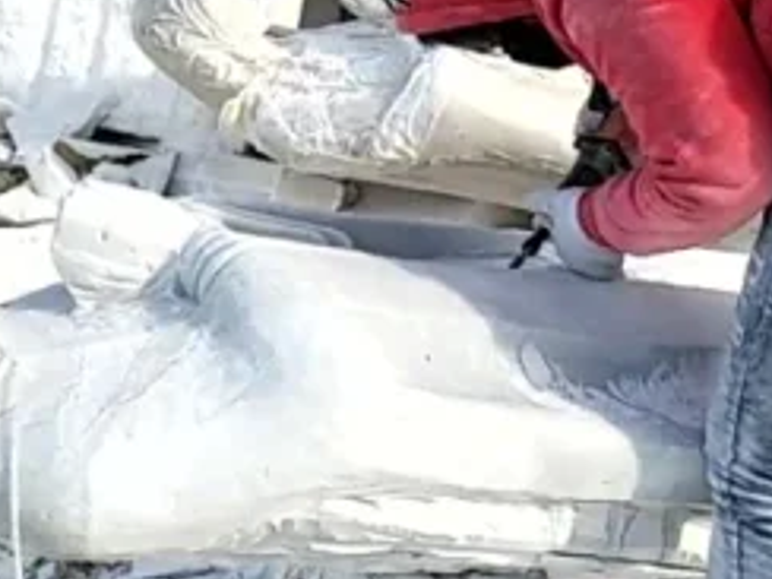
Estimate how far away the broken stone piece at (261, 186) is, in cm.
326.0
